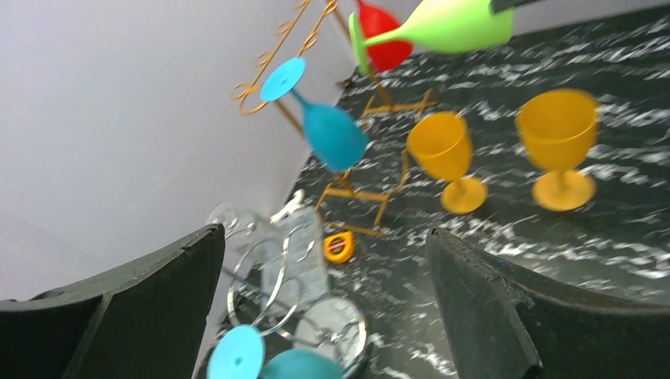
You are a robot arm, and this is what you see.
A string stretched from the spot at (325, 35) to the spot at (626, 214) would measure 79.3 cm.
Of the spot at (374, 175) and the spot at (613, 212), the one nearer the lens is the spot at (613, 212).
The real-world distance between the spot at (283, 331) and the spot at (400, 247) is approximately 27.0 cm.
